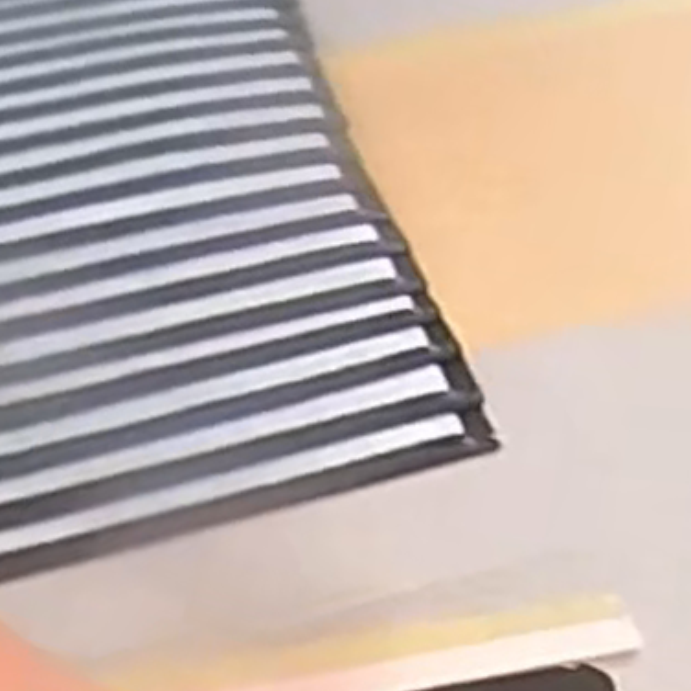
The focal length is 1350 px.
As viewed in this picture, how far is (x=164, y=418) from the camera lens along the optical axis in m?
0.405

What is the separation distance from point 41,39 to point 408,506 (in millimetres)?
257

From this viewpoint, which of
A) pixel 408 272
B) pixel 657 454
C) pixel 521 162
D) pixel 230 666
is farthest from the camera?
pixel 521 162

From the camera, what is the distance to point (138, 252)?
0.457 meters

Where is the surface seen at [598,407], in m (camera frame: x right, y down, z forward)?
(0.077, 0.019, 0.410)

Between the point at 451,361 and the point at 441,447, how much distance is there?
3.3cm

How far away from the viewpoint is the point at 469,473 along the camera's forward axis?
1.298 ft

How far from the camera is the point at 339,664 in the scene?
34.8 centimetres

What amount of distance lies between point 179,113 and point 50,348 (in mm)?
125

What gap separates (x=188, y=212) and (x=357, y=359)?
87 mm

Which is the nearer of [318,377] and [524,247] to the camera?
[318,377]

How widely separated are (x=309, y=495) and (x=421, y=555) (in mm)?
38

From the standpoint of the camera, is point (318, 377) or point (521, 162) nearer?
point (318, 377)

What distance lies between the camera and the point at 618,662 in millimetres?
345

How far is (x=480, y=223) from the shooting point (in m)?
0.709

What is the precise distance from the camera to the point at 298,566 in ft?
1.235

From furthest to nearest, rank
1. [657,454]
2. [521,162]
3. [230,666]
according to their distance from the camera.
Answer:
1. [521,162]
2. [657,454]
3. [230,666]

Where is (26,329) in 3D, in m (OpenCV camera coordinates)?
(-0.099, -0.005, 0.428)

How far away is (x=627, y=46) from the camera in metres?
0.606

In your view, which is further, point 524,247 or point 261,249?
point 524,247

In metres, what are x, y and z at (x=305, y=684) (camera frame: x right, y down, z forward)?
(-0.010, 0.086, 0.345)

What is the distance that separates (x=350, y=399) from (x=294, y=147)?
0.413 ft

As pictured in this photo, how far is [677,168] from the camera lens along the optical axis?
0.654 meters
